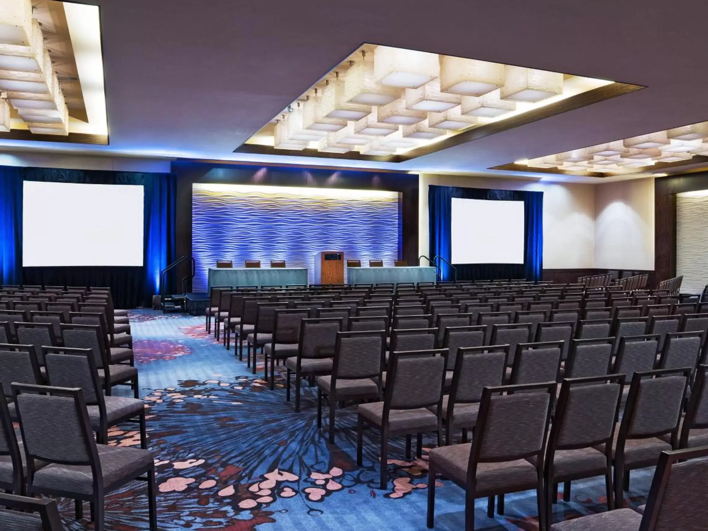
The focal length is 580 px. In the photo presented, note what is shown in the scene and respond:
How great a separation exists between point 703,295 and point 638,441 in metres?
10.2

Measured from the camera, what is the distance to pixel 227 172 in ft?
48.8

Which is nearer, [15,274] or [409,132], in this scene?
[409,132]

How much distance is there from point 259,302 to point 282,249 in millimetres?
8903

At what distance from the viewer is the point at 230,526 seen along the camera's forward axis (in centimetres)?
299

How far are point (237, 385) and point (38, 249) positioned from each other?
9.98 m

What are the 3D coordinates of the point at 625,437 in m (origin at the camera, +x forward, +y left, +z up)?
(2.86, -1.35, -0.85)

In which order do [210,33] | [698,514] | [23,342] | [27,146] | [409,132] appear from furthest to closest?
[27,146], [409,132], [210,33], [23,342], [698,514]

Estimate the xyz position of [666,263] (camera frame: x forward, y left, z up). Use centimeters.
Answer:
(1635, -893, 7)

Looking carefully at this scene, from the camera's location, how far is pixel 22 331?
14.5 ft

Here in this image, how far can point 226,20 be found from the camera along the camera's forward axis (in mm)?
5309

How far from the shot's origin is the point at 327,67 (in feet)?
22.1

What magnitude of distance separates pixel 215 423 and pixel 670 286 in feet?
41.7

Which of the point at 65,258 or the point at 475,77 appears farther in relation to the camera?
the point at 65,258

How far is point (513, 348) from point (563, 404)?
7.63 feet

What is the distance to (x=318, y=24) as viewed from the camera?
17.6 ft

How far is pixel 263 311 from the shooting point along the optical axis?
6429 millimetres

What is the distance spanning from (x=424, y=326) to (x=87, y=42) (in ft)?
18.7

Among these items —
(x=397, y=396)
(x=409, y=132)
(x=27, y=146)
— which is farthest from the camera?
(x=27, y=146)

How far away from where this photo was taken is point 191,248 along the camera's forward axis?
14.9 meters

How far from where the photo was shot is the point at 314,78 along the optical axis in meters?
7.19

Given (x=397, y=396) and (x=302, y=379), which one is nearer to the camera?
(x=397, y=396)

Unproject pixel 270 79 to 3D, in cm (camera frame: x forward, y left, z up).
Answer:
(726, 106, 236)
